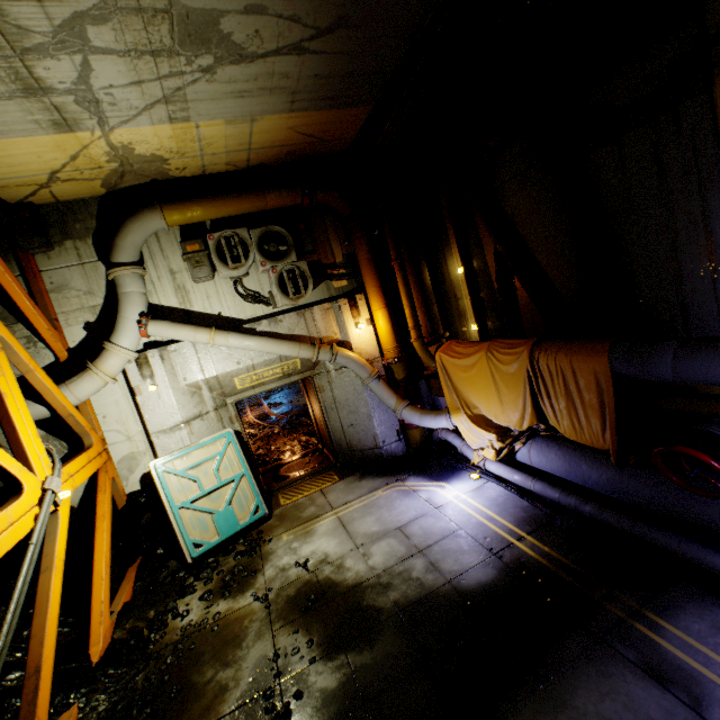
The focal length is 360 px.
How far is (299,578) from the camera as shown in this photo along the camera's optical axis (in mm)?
5516

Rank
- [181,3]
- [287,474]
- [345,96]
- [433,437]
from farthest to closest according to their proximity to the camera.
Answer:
1. [287,474]
2. [433,437]
3. [345,96]
4. [181,3]

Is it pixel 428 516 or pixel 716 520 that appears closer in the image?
pixel 716 520

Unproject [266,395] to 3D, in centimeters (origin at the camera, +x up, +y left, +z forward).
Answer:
(-225, 595, 2281)

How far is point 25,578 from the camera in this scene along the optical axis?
12.6 ft

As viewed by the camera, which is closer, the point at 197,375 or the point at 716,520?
the point at 716,520

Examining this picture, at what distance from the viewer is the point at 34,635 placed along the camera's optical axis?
399 cm

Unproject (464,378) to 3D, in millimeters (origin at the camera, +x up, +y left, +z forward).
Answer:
(-370, -2072, 7168)

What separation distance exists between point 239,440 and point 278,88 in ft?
22.1

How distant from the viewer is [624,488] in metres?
4.72

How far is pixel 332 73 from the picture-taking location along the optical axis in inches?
212

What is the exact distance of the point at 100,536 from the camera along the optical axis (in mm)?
5941

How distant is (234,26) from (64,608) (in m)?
8.33

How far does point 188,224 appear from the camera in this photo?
755 cm

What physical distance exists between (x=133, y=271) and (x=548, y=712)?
8194mm

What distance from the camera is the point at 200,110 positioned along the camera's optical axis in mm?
5375

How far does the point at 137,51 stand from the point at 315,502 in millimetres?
7676

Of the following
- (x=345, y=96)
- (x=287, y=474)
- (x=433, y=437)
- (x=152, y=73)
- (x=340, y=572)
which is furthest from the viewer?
(x=287, y=474)

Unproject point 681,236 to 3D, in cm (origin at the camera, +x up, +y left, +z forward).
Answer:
(151, -394, 441)

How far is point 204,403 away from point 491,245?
6818mm

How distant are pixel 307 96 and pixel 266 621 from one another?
25.6 ft

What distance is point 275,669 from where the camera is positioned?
413 centimetres

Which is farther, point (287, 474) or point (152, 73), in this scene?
point (287, 474)
